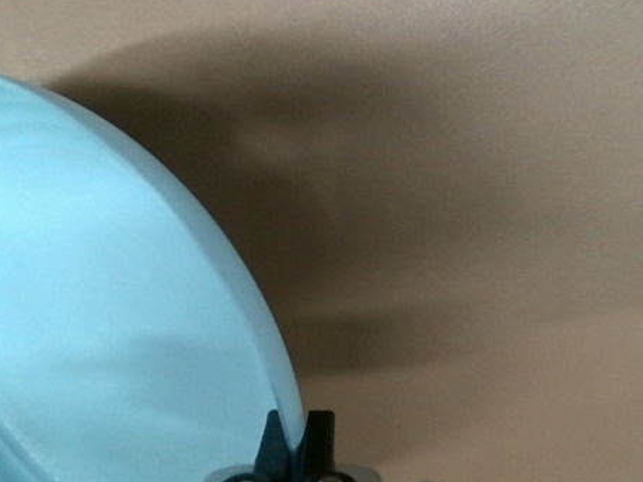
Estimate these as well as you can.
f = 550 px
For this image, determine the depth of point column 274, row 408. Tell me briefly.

The z-distance from the camera to point column 274, row 408 is 17 centimeters.

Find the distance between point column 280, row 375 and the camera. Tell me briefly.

From the viewpoint of this photo, point column 280, row 375 is 14 centimeters away.

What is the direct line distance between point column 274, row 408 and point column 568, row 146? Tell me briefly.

Point column 274, row 408 and point column 568, row 146 are 13 centimeters apart.

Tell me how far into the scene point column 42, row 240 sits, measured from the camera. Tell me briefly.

The distance from the camera to point column 42, row 240 is 19 centimeters.

